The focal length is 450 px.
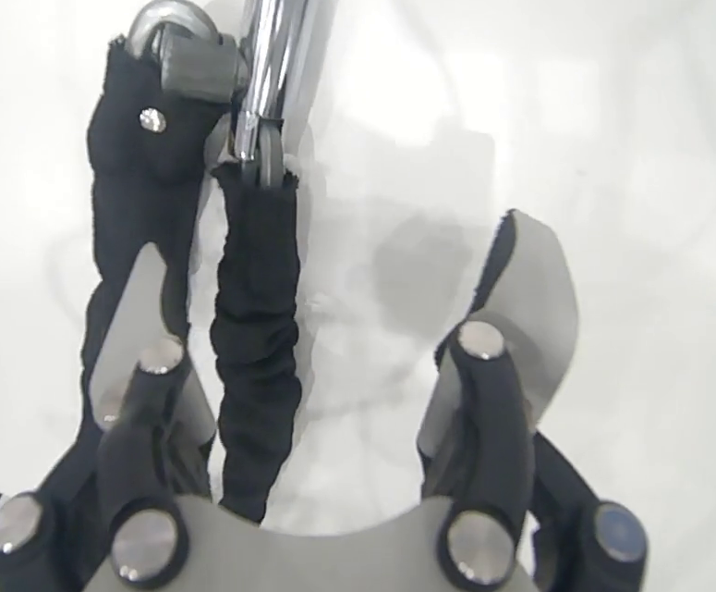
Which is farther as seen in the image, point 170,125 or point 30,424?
point 30,424

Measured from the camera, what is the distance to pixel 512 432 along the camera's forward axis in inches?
2.84

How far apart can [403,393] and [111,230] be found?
12.0 centimetres

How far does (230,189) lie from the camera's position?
0.116 metres

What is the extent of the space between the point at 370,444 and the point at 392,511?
1.87 inches

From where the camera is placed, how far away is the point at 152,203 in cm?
12.0

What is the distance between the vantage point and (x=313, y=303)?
158 mm

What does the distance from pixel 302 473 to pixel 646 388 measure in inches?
5.70

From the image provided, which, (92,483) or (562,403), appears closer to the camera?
(92,483)

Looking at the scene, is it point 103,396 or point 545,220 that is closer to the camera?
point 103,396

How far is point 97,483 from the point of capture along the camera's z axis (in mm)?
70

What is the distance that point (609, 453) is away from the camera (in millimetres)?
186

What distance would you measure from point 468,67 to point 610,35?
3.4 centimetres

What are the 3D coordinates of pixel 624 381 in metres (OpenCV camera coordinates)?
(0.094, 0.030, 0.165)

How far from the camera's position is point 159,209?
122 millimetres

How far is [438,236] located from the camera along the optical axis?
0.140 meters

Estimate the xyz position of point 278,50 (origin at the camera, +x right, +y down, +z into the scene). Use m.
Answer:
(-0.019, -0.058, 0.099)

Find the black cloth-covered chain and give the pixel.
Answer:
[257, 314]
